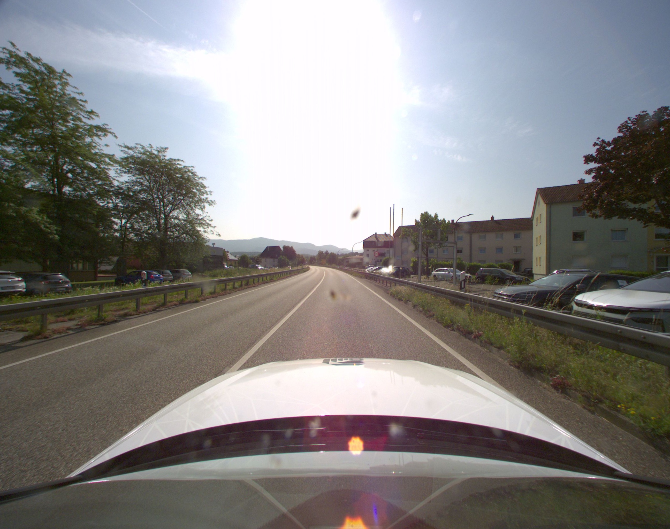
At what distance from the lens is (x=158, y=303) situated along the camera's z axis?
31.8 ft

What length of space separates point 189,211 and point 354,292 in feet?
107

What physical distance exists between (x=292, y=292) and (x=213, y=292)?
13.9 feet

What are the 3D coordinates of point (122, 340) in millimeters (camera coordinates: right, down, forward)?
(-4632, 1632, 5349)

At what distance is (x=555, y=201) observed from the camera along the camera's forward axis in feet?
88.1

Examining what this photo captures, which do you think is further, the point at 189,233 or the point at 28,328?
the point at 189,233

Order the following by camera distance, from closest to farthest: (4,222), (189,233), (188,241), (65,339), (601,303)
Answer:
(601,303), (65,339), (4,222), (188,241), (189,233)

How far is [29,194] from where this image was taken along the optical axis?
21.2 meters

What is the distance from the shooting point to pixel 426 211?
2951 cm

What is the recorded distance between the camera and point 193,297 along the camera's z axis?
11304 millimetres

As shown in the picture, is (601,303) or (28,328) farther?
(28,328)

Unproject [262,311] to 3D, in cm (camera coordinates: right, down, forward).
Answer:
(-256, 160, 831)

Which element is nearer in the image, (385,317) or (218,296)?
(385,317)

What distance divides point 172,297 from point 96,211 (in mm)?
18430

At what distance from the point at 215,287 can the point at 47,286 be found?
10704 millimetres

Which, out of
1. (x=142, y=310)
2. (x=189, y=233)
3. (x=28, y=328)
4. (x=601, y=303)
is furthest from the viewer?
(x=189, y=233)

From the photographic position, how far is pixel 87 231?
21.8 m

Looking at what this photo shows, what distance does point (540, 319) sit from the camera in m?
4.02

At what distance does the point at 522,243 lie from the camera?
46.3m

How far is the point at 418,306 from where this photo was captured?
8166mm

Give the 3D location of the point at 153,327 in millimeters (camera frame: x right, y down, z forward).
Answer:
(-4790, 1631, 6466)

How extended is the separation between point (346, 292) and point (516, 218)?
51909 millimetres

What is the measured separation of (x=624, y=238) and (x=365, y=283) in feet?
87.5
